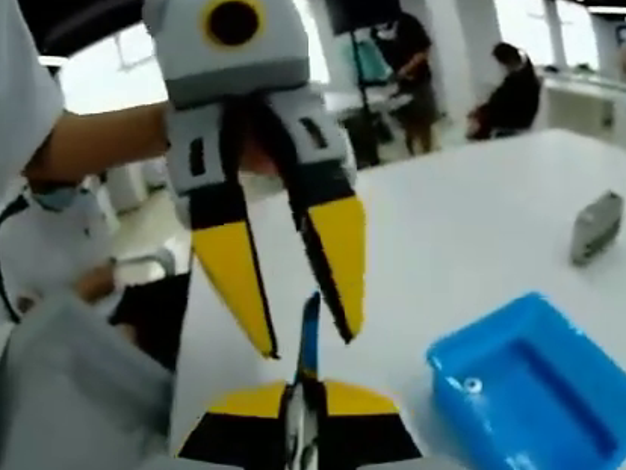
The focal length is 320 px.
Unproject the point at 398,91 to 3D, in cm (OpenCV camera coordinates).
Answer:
(64.0, -105.3, 213.8)

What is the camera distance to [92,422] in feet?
0.69

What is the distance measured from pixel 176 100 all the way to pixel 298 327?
0.27 metres

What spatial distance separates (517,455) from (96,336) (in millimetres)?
380

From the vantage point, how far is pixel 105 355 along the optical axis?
25.1 cm

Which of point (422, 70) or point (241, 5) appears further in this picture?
point (422, 70)

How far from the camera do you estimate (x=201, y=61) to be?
126 millimetres

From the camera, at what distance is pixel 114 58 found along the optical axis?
293.1 centimetres

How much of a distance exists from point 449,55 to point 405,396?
4012mm

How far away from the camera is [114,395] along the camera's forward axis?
0.797ft

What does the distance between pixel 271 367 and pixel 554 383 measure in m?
0.27

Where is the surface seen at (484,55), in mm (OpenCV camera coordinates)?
(2067, -2104, 2964)

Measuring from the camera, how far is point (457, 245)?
414 millimetres

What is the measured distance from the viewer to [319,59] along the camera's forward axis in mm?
3765

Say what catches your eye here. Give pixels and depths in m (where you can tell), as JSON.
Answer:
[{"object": "container", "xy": [539, 419], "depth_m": 0.175}, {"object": "small ring", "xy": [472, 386]}, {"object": "tweezers", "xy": [309, 331]}]

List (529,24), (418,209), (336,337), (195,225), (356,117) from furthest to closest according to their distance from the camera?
1. (529,24)
2. (356,117)
3. (418,209)
4. (336,337)
5. (195,225)

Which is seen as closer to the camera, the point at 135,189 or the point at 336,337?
the point at 336,337

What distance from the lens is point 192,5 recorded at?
108mm
